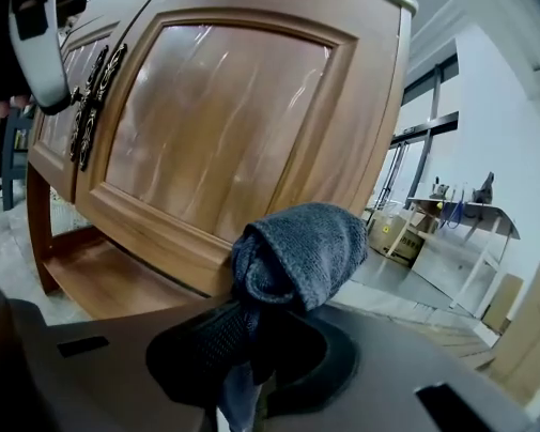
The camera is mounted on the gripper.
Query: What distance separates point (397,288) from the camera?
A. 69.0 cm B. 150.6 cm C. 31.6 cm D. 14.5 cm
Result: A.
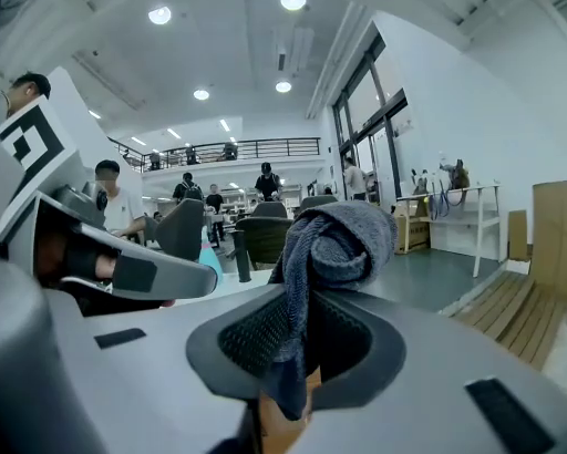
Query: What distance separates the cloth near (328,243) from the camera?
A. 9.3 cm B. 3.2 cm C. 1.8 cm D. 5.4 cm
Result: A.
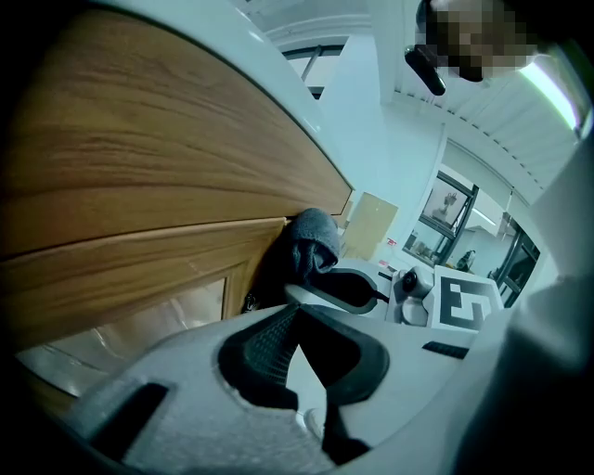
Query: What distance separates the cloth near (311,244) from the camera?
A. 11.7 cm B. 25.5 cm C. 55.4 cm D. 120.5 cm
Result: A.
